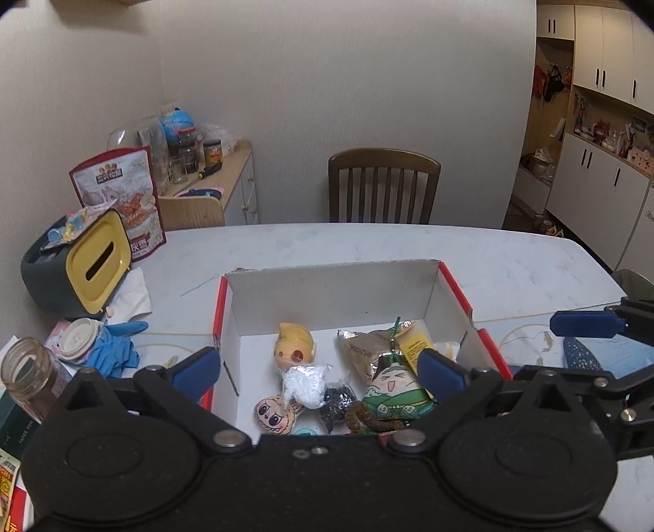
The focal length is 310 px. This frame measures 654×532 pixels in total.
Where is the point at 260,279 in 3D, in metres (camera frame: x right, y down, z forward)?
(-0.073, 0.000, 0.364)

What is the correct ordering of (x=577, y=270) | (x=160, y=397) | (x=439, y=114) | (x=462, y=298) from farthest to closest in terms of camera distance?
(x=439, y=114), (x=577, y=270), (x=462, y=298), (x=160, y=397)

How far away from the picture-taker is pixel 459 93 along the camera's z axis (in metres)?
1.019

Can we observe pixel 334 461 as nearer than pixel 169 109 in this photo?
Yes

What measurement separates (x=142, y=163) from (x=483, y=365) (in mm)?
625

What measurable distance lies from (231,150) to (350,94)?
0.505 m

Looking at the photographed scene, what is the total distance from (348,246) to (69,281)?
0.503m

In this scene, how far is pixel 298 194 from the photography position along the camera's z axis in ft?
4.190

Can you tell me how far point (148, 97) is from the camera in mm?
806

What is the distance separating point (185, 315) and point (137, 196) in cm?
26.6

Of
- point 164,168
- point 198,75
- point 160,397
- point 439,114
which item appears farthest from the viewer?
point 439,114

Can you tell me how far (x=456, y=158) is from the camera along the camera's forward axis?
1.207 m

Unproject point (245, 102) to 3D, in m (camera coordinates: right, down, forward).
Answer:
(-0.292, -0.681, 1.011)

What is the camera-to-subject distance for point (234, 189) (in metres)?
0.800

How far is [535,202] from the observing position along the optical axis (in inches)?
94.03

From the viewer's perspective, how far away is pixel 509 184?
4.234 feet

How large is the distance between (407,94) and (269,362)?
1149 mm

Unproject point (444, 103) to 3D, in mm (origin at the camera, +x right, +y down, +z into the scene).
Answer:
(518, -738, 1052)

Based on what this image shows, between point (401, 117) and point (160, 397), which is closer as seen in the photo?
point (160, 397)

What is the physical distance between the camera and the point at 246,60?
0.904m

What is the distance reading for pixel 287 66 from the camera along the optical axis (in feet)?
3.075

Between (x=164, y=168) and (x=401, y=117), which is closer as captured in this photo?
(x=164, y=168)

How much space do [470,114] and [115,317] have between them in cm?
142.6
